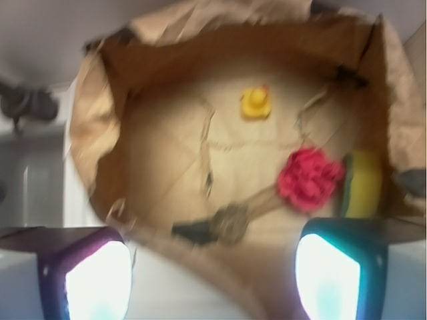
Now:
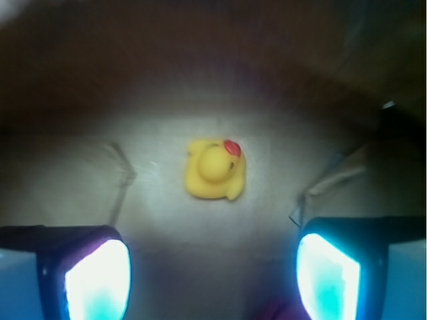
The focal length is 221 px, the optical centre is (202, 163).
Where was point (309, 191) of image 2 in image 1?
[304, 110]
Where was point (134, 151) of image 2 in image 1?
[212, 98]
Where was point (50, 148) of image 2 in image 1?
[166, 101]
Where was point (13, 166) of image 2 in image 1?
[145, 112]
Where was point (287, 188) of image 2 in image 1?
[293, 110]
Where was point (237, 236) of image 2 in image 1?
[269, 134]
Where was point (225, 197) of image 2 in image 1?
[262, 116]
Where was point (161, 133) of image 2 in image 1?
[226, 88]
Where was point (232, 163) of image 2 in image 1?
[266, 95]
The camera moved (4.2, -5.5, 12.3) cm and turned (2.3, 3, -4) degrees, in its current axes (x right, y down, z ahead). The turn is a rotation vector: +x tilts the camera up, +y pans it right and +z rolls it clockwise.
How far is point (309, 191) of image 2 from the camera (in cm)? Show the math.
Match in image 1: (304, 110)
Lens distortion: small
Corrected for the turn = (304, 110) rotated by (-2.3, -3, 4) degrees = (293, 127)
Parallax in y = 127 - 191 = -64 px
Pixels from centre = 127 - 163 = -36 px
Depth = (focal length * move down - pixels from centre * move ahead) / parallax = (221 * (-5.5) - (-36) * 12.3) / (-64) = (-1215.5 - (-442.8)) / (-64) = -772.7 / (-64) = 12.1 cm
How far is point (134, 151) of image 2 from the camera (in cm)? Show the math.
Match in image 1: (212, 98)
Lens distortion: small
Corrected for the turn = (212, 98) rotated by (-2.3, -3, 4) degrees = (205, 108)
Parallax in x = 205 - 134 = 71 px
Pixels from centre = 205 - 202 = 3 px
Depth = (focal length * move right - pixels from centre * move ahead) / parallax = (221 * 4.2 - 3 * 12.3) / 71 = (928.2 - 36.9) / 71 = 891.3 / 71 = 12.6 cm
